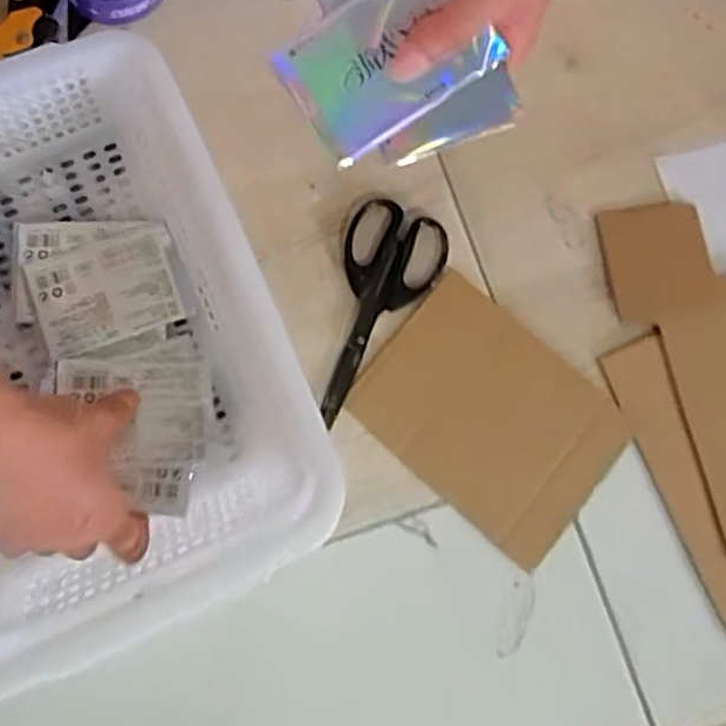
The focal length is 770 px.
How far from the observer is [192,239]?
20.39 inches

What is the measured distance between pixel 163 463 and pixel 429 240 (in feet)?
0.870

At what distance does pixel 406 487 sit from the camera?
2.089 feet

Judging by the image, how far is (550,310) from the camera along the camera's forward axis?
65.8cm

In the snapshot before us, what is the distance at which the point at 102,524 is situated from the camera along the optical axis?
1.500 feet

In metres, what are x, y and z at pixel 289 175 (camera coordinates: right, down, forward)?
(-0.062, -0.157, 0.612)

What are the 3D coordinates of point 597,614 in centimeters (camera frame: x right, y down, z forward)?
(15.6, 16.5, 67.2)

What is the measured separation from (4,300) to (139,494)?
6.64 inches

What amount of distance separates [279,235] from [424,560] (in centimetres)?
26.3

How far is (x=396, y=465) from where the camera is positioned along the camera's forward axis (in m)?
0.628

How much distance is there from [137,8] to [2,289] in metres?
0.246

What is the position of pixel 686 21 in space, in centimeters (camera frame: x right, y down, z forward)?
(27.1, -29.9, 67.4)

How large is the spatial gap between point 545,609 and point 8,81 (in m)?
0.540

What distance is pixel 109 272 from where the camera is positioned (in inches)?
21.04

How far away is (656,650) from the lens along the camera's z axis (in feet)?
2.245

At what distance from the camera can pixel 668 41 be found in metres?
0.675

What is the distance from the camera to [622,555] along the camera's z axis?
0.672 m
